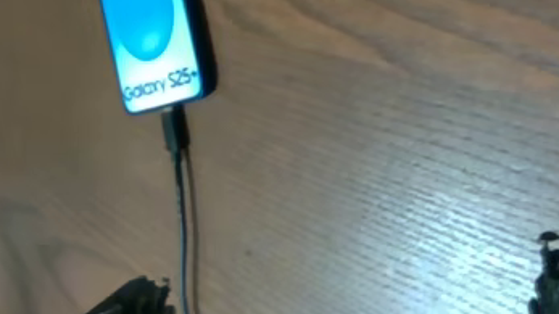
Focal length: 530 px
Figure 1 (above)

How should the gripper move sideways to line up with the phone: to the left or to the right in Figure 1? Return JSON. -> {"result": "left"}
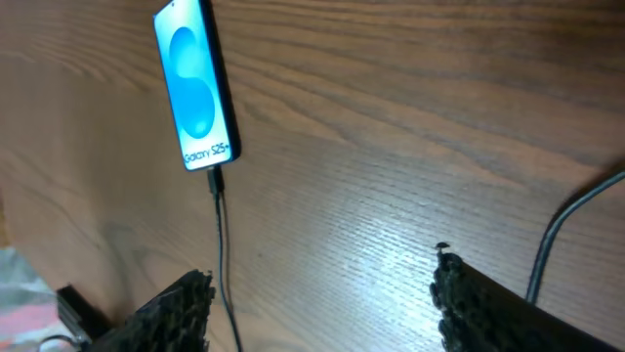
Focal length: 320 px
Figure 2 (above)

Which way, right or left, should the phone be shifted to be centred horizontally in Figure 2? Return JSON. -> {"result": "right"}
